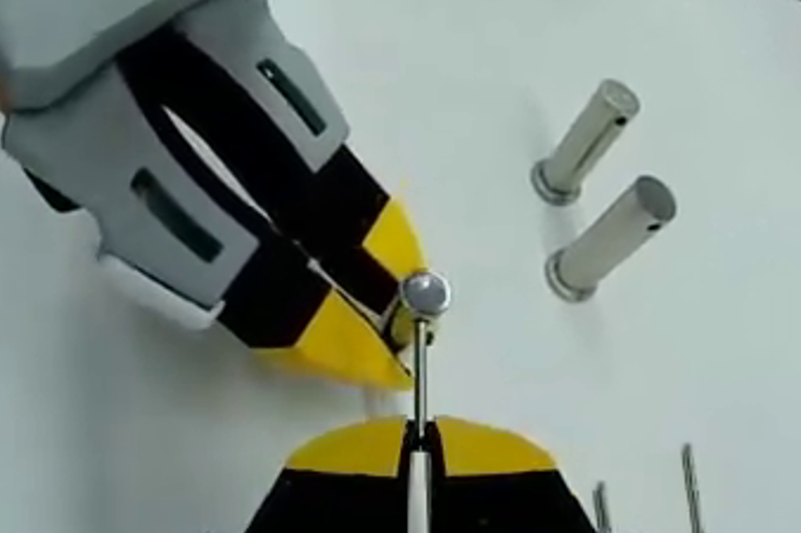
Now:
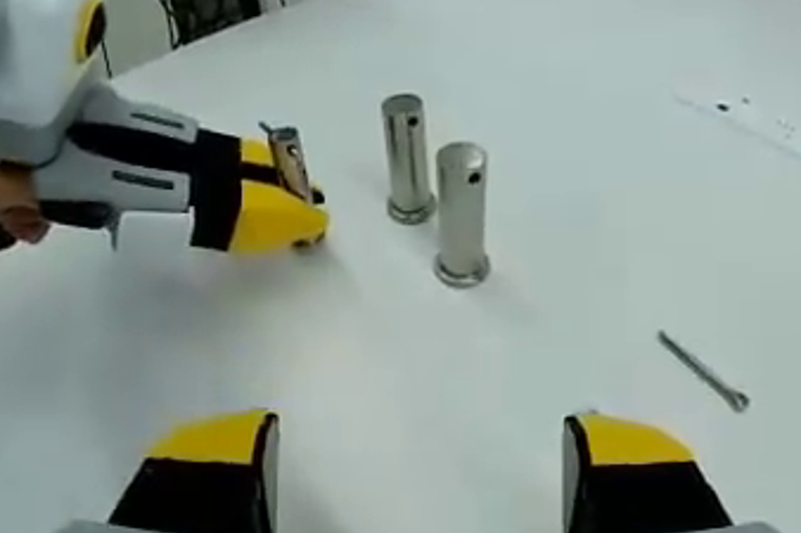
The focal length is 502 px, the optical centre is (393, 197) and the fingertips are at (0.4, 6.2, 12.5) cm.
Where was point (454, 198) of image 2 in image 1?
[619, 227]
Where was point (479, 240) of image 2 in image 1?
[608, 270]
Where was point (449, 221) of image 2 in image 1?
[596, 239]
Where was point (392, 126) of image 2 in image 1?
[599, 109]
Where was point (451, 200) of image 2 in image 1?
[615, 226]
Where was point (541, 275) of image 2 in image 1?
[630, 328]
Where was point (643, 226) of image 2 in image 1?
[727, 334]
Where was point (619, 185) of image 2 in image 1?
[729, 283]
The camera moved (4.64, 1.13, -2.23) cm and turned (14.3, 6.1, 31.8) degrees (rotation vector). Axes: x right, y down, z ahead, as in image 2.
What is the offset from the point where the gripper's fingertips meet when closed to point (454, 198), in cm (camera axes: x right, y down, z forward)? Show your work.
Match in image 1: (619, 227)
Lens distortion: too large to triangulate
Depth ~ 19.8 cm
Right of the camera = (x - centre x) * depth / focal length = (454 - 393) * 19.8 / 502 = 2.4 cm
Down from the camera = (y - centre y) * depth / focal length = (198 - 197) * 19.8 / 502 = 0.0 cm
Offset = (right, down, depth) - fingertips = (2.4, 0.0, 19.8) - (0.4, 6.2, 12.5) = (2.0, -6.2, 7.3) cm
Between the fingers? no
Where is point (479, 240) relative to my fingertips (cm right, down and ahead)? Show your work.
Match in image 1: (608, 270)
Lens distortion: too large to triangulate
Depth ~ 21.3 cm
Right of the camera = (x - centre x) * depth / focal length = (479 - 393) * 21.3 / 502 = 3.6 cm
Down from the camera = (y - centre y) * depth / focal length = (240 - 197) * 21.3 / 502 = 1.8 cm
Offset = (right, down, depth) - fingertips = (3.6, 1.8, 21.3) - (0.4, 6.2, 12.5) = (3.2, -4.4, 8.8) cm
Between the fingers? no
